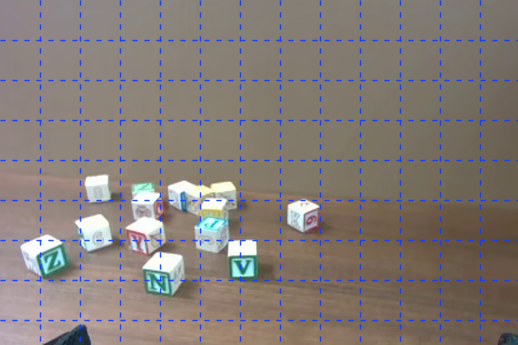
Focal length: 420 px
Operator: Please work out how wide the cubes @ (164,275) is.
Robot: Close to 1.6 in.
